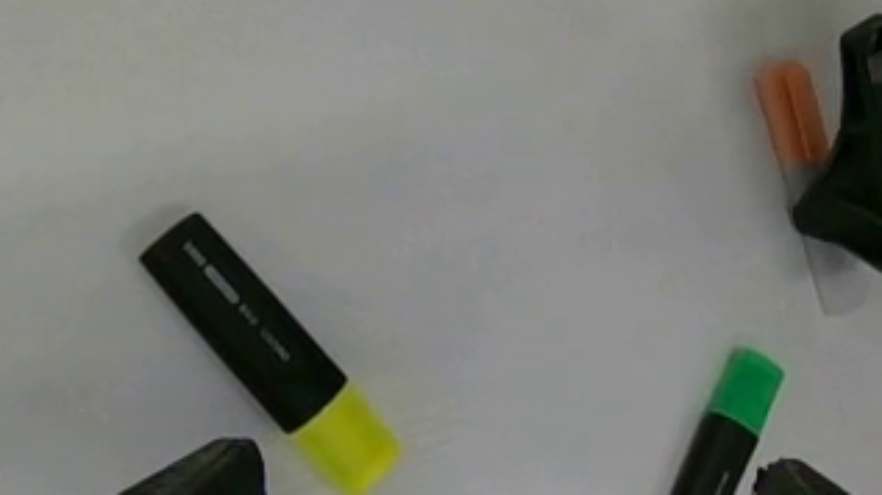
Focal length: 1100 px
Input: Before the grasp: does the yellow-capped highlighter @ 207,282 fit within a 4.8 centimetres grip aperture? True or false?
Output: True
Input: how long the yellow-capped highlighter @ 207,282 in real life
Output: Approx. 103 millimetres
